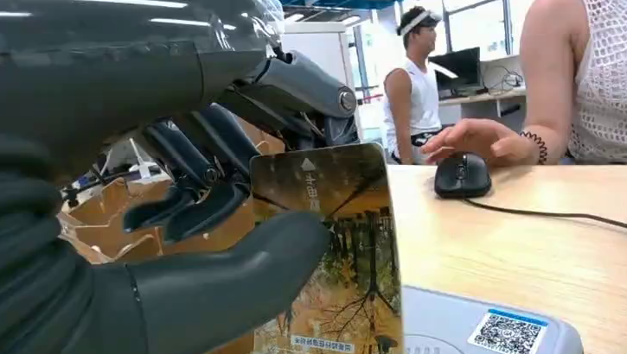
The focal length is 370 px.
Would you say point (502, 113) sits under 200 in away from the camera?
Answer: yes
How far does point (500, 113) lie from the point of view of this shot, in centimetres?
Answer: approx. 241.5 cm
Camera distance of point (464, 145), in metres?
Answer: approx. 0.466 m
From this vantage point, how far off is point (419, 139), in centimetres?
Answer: approx. 200.2 cm
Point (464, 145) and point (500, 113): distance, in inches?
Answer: approx. 88.2 in
